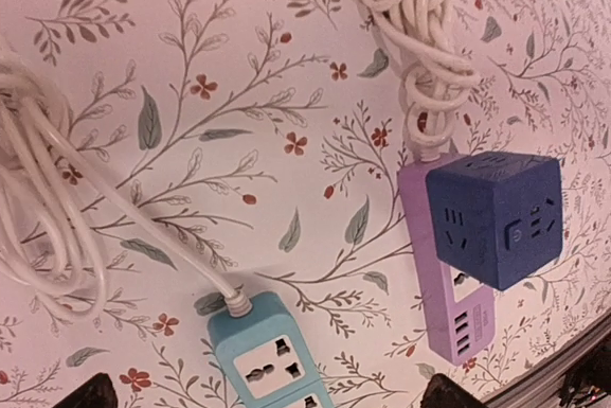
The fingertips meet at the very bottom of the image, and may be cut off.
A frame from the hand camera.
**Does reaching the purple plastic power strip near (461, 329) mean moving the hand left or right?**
Right

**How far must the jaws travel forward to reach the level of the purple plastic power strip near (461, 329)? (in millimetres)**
112 millimetres

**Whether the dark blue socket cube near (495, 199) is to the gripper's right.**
Yes

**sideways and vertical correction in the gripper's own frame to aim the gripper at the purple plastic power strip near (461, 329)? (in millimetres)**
Right by 140 millimetres, then down by 86 millimetres

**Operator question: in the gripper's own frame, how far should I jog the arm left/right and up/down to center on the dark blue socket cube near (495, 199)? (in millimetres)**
Right by 104 millimetres, then up by 32 millimetres

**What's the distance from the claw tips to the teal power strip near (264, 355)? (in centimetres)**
10.3 centimetres

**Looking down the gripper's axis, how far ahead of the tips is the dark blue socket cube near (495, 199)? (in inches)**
2.9 inches

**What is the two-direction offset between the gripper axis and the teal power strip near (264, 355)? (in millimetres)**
Left by 3 millimetres, then down by 66 millimetres

